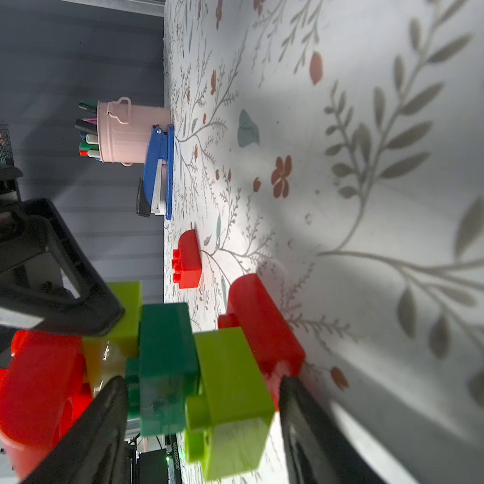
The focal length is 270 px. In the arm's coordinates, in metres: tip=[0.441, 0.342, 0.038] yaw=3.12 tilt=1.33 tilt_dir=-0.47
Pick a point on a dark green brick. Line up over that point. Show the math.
Dark green brick: pixel (163, 343)
Going straight down, the gripper lands at: (210, 392)
Offset right in the image ~ -0.004 m
Offset up in the image ~ 0.016 m
Image right, in the arm's axes = (cos(yaw), sin(yaw)) = (cos(3.12), sin(3.12)) = (-1.000, 0.022)
Image up, in the arm's axes = (-sin(yaw), cos(yaw)) = (-0.022, -1.000)
Move = offset right * image right + offset up * image up = -0.004 * (-1.000, 0.022) + 0.016 * (-0.022, -1.000) = (0.004, -0.016) m
Goal = tip + move = (0.441, 0.342) + (0.004, -0.016) = (0.445, 0.326) m
Length of the move = sqrt(0.004**2 + (-0.016)**2) = 0.016 m
Lined up before the move (within 0.02 m)? 0.016 < 0.02, so yes
